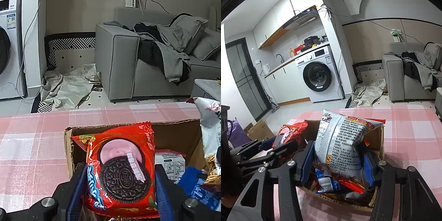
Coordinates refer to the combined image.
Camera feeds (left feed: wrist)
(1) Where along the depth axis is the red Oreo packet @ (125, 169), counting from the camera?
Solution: 11.1 centimeters
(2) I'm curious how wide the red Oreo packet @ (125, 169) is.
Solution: 4.2 centimeters
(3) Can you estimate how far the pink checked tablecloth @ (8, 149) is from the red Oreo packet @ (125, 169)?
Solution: 37.4 centimeters
